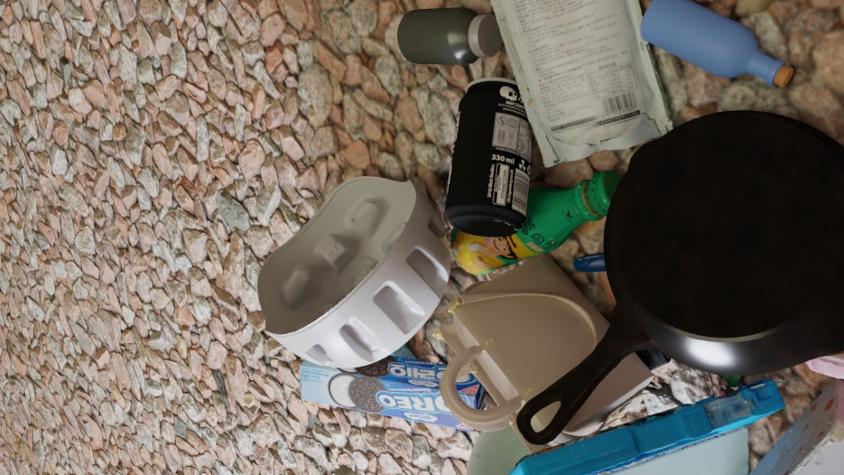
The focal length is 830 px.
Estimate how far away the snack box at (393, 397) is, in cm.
101.9
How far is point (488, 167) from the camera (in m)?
0.788
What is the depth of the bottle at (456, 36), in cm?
87.4
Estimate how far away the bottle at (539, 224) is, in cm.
86.1
